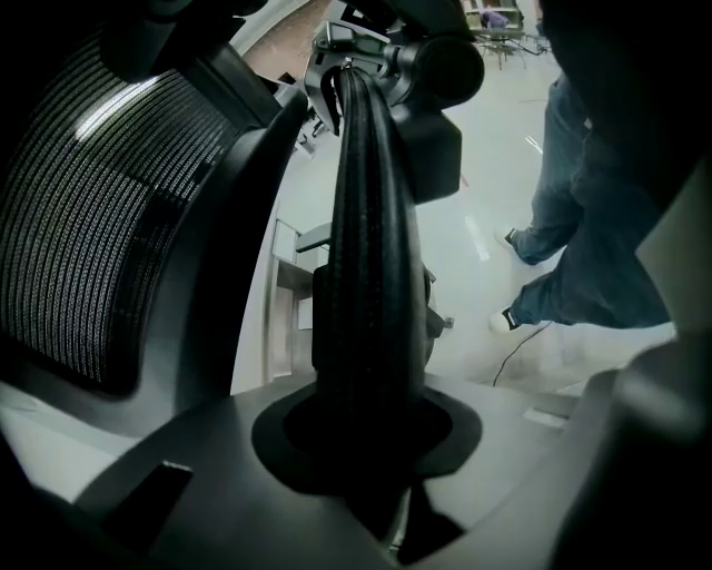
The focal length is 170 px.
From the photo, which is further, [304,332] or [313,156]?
[313,156]

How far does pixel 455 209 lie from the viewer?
1.028 m

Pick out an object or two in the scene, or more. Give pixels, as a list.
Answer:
- chair (368, 224)

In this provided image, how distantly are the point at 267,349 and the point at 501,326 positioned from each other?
44.79 inches

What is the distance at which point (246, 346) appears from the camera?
2.040 feet

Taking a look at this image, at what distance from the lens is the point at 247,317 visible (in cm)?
66.5

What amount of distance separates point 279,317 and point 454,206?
4.642 feet

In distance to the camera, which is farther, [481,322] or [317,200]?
[317,200]

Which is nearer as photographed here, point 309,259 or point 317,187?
point 309,259

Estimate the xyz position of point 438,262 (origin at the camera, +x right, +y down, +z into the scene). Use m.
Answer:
(0.512, -0.140, 1.010)

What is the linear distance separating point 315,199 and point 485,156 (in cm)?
182.2

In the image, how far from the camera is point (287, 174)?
2.676m

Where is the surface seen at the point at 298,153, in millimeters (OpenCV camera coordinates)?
(-1206, -2635, 2766)

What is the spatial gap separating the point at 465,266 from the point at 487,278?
15.1 centimetres

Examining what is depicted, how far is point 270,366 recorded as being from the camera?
0.605 m

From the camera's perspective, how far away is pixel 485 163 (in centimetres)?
96.4

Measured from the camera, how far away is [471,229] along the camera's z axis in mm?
946

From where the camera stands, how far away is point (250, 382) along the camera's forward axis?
556mm
